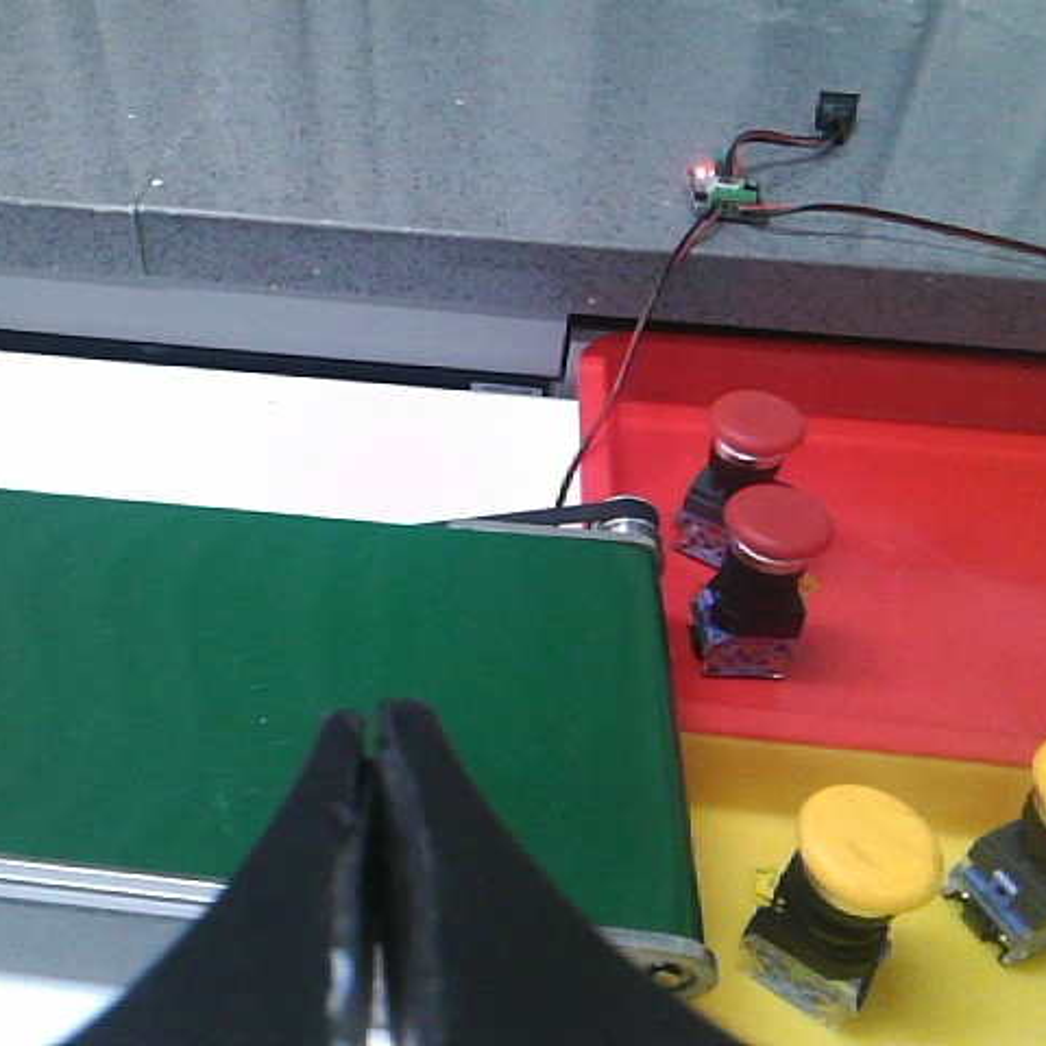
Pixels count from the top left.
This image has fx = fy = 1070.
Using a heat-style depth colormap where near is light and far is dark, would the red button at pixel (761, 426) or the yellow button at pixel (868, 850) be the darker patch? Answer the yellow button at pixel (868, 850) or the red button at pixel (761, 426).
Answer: The red button.
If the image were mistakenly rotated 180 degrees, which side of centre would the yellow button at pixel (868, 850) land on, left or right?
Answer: Left.
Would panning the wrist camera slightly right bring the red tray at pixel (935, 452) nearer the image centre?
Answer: Yes.
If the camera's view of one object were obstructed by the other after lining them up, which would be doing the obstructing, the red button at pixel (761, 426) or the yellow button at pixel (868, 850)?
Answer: The yellow button.
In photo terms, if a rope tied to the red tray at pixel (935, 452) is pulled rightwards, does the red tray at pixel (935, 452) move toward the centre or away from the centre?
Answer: Away from the centre.
